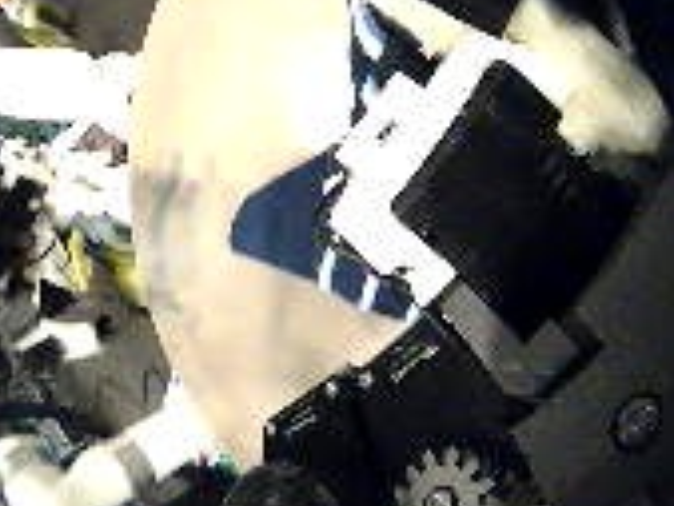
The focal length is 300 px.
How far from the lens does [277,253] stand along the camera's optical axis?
0.207 metres

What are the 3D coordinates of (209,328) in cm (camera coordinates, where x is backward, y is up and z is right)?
(-30.9, -8.8, -13.4)

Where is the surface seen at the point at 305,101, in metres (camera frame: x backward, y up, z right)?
(-0.217, 0.117, -0.020)

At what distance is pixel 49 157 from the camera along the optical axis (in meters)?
0.135

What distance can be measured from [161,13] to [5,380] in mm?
425

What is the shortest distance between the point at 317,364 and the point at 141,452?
30.9 cm

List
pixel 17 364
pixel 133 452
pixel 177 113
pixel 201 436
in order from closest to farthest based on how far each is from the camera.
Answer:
pixel 17 364, pixel 177 113, pixel 133 452, pixel 201 436

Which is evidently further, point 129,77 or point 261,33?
point 129,77

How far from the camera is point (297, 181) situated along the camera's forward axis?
0.196 metres

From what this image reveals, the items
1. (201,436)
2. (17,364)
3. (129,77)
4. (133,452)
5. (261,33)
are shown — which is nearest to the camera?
(17,364)

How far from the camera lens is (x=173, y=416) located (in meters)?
0.400

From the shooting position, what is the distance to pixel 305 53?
0.681ft

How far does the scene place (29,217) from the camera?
4.84 inches

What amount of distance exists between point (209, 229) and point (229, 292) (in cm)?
6.8

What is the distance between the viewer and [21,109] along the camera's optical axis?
1.252 ft

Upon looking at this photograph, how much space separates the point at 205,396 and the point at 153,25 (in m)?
0.480

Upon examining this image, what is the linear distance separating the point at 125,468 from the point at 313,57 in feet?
1.729

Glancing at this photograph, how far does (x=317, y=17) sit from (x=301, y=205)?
0.153 meters

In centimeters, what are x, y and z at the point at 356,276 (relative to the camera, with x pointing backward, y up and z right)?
(-18.8, -1.5, 1.2)

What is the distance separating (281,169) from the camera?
237 millimetres

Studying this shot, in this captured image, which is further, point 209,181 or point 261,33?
point 209,181

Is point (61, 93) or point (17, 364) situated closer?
point (17, 364)

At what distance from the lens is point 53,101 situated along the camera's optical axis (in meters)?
0.429
